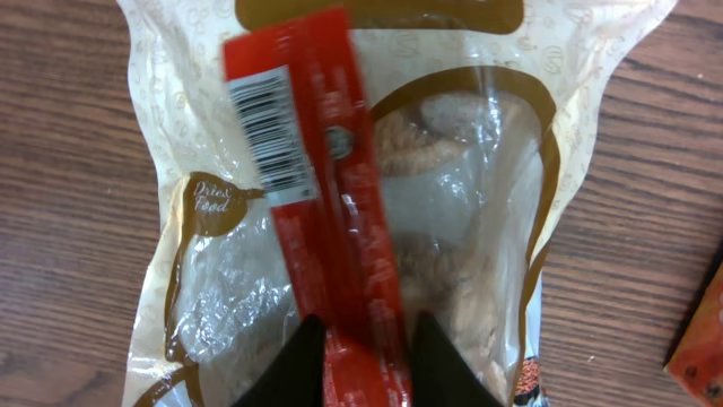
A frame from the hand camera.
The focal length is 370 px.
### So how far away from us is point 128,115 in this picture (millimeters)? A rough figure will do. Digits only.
126

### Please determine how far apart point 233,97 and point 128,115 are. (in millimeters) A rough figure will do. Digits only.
67

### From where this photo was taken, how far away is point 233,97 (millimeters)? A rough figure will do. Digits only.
84

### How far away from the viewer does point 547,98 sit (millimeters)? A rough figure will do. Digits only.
93

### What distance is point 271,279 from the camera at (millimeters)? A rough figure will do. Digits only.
116

